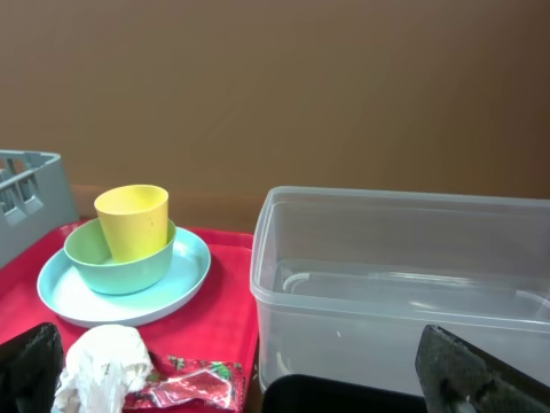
**Question:** Dragging the cup to the right in the image: toward the centre or away from the centre?
**Answer:** toward the centre

**Question:** Suppose someone pokes the cup so it slides right in the picture; does it go toward the centre or away from the centre of the frame?
**Answer:** toward the centre

